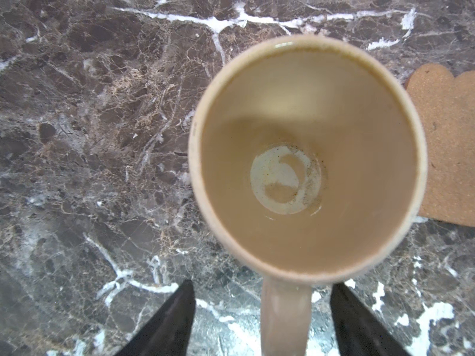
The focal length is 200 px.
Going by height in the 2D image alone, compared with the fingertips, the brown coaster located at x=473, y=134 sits higher.
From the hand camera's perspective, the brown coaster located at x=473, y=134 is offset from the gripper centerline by 4.5 cm up.
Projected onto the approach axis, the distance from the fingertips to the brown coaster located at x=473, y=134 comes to 9.4 cm.
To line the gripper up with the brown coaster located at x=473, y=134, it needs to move 17.3 cm right.
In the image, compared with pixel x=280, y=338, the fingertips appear higher.
